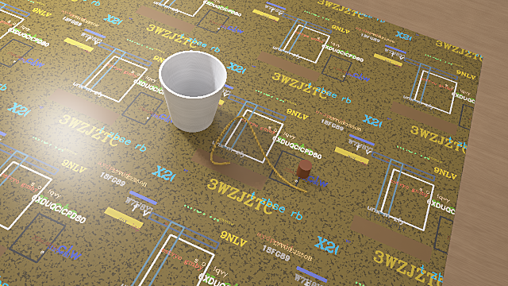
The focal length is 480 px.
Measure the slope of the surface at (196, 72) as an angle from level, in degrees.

81 deg

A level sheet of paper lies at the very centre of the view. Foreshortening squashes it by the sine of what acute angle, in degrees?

52 deg

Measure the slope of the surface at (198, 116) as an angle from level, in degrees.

81 deg

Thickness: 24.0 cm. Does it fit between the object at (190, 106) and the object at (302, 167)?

no

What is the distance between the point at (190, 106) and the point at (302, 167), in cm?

17.3 cm

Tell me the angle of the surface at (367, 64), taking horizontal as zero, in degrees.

0 deg

